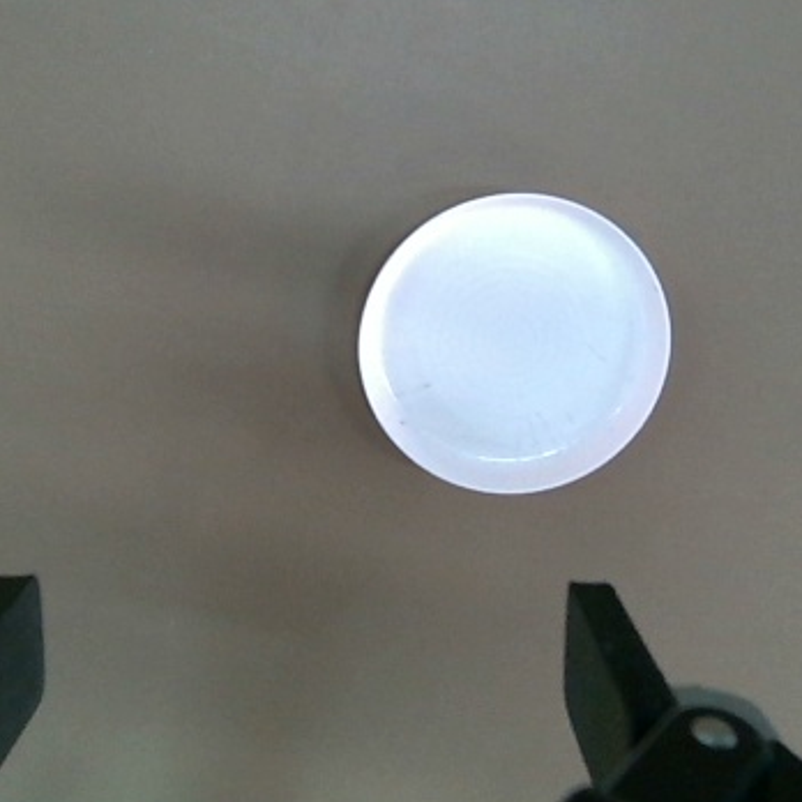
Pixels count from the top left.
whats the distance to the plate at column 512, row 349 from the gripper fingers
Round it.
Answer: 0.39 m.
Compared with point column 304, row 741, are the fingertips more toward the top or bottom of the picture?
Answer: Top.
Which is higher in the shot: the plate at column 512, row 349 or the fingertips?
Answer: The plate at column 512, row 349.
